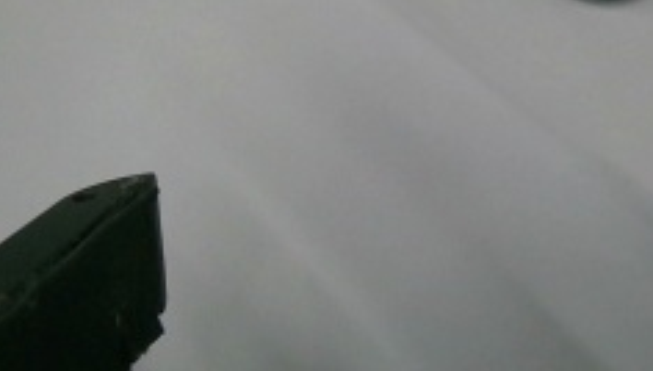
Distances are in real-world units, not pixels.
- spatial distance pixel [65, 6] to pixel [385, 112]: 97 mm
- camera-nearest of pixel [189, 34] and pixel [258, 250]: pixel [258, 250]
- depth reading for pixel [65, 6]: 173 mm
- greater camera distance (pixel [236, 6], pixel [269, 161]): pixel [236, 6]
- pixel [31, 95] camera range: 158 mm
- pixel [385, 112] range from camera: 149 mm
